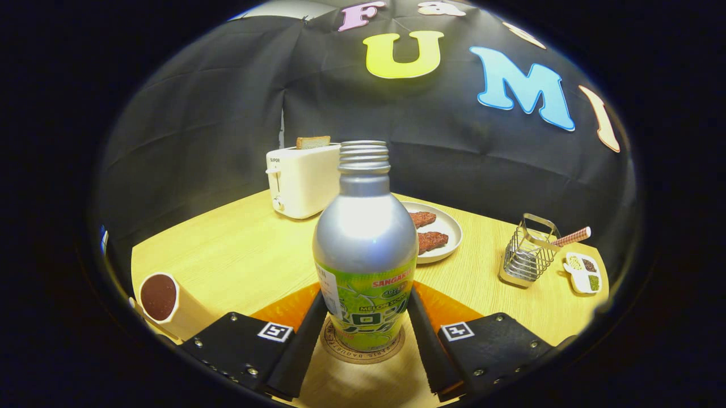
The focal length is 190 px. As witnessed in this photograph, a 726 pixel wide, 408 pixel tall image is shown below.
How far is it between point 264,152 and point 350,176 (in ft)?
3.24

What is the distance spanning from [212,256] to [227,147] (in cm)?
71.0

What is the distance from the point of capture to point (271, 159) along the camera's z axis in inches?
13.26

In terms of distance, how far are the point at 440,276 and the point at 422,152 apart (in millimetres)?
421

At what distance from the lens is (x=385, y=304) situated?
0.310 ft

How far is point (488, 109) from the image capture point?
1.116 ft

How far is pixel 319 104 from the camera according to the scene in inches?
26.09

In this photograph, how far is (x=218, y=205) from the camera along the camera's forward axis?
70.8cm

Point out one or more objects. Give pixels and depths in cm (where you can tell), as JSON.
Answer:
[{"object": "plate", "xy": [448, 226], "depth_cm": 31.5}, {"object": "small divided dish", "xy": [583, 272]}, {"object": "round brown coaster", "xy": [340, 348], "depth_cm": 12.5}, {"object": "wooden table", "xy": [238, 255], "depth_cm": 26.7}, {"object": "orange mat", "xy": [283, 309], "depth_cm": 9.3}, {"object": "silver bottle", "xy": [366, 238], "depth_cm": 8.2}]

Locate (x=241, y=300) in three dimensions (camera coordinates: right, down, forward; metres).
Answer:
(-0.165, 0.134, 0.174)

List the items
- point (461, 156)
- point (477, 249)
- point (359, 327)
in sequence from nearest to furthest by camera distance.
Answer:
point (359, 327)
point (477, 249)
point (461, 156)

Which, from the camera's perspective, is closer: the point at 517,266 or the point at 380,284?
the point at 380,284

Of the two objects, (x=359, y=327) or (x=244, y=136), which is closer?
(x=359, y=327)

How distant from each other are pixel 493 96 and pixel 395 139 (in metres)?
0.35

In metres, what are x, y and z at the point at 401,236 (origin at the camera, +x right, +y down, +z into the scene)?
(0.017, 0.014, 0.087)

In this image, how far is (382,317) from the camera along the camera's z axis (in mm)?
99

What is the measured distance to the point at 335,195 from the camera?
44.5cm

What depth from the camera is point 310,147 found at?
0.41 m
